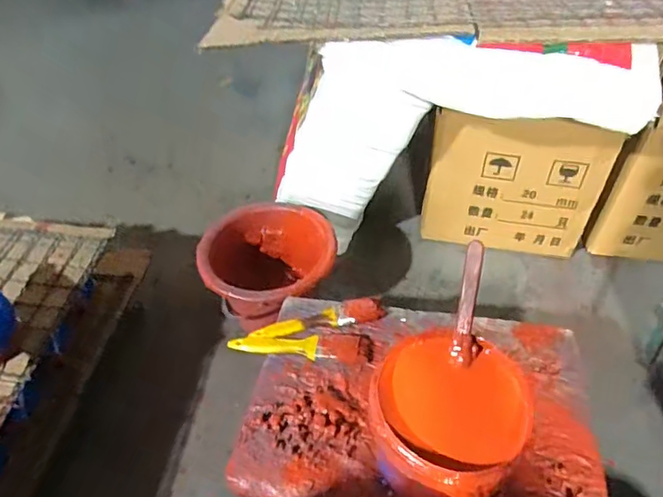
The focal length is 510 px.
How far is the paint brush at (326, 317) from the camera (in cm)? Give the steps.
Edge pixels: (248, 334), (384, 309)
Real size parallel to the image plane: about 18.2 cm
Size in pixels = sqrt((384 - 248)^2 + (334 - 309)^2) = 138 px
Depth = focal length * real size / size in pixels = 510 * 18.2 / 138 = 67.3 cm
